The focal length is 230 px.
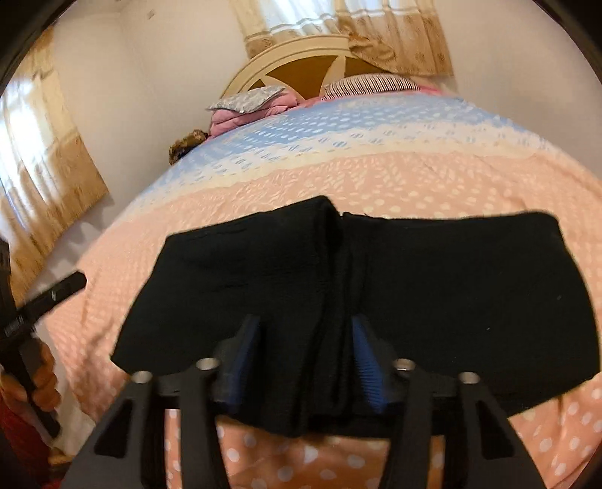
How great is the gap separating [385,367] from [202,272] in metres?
0.159

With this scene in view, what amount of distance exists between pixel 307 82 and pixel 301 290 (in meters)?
1.728

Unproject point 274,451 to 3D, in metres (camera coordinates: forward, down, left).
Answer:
(0.102, 0.116, 0.017)

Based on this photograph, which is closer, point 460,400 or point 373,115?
point 460,400

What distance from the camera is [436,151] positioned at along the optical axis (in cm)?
30.5

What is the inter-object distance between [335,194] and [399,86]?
134.7cm

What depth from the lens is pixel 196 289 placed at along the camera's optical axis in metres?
0.171

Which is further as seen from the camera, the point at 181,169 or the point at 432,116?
the point at 181,169

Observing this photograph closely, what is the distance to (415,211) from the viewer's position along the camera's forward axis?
201 mm

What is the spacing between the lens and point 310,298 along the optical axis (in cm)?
13.6

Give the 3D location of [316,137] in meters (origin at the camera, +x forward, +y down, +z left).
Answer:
(0.504, -0.290, -0.033)

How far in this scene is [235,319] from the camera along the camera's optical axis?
14.5 cm

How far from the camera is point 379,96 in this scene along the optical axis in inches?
36.32

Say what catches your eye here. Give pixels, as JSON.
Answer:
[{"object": "black pants", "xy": [433, 301]}]

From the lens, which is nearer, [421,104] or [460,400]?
[460,400]

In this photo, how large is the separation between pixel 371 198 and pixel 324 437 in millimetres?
210

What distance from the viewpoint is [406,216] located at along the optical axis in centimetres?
20.3

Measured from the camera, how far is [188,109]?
1503 mm
